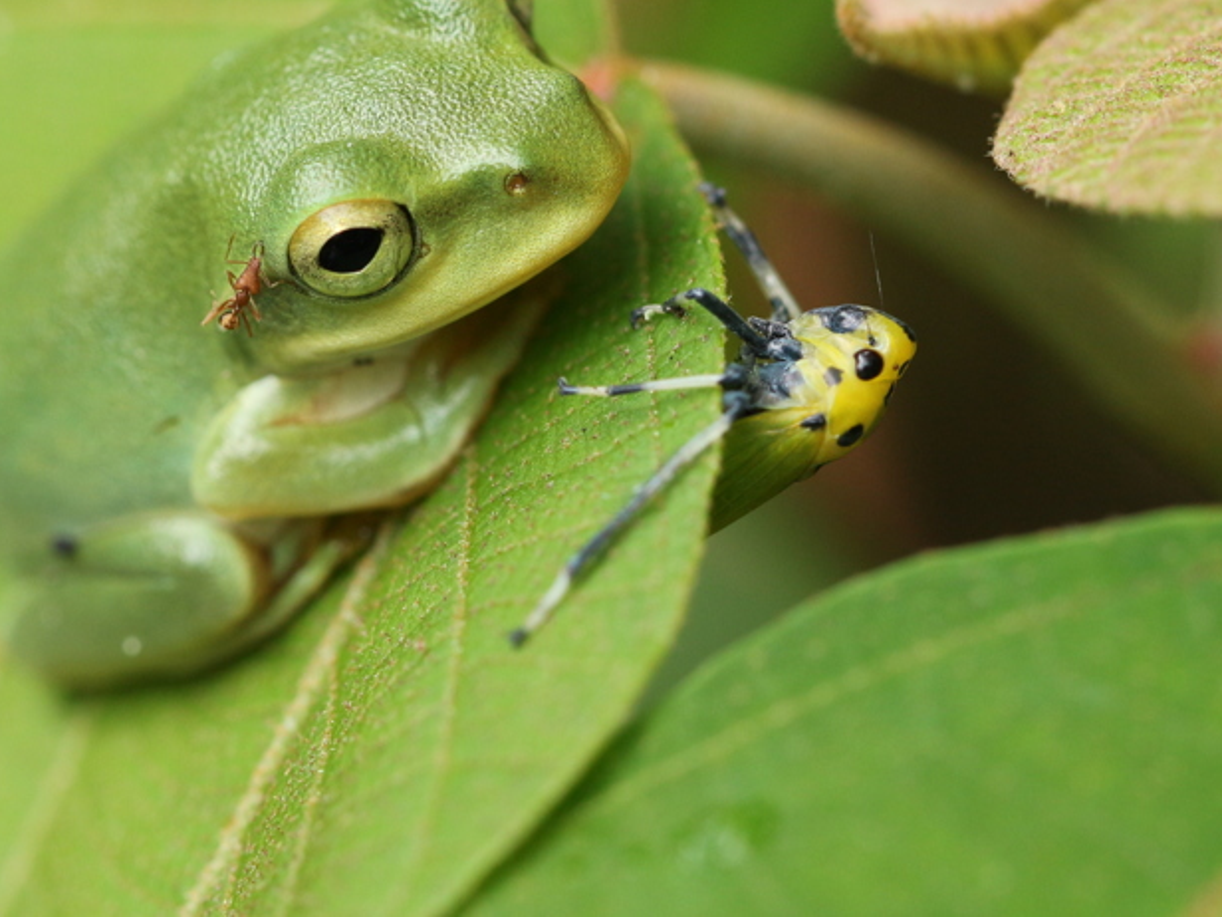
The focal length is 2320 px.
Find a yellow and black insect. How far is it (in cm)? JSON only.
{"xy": [764, 399], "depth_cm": 7.7}
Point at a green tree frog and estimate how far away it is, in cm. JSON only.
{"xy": [330, 352], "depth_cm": 8.7}
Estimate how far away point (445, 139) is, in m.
0.08
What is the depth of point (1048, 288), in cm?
9.1
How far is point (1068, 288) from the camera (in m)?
0.09
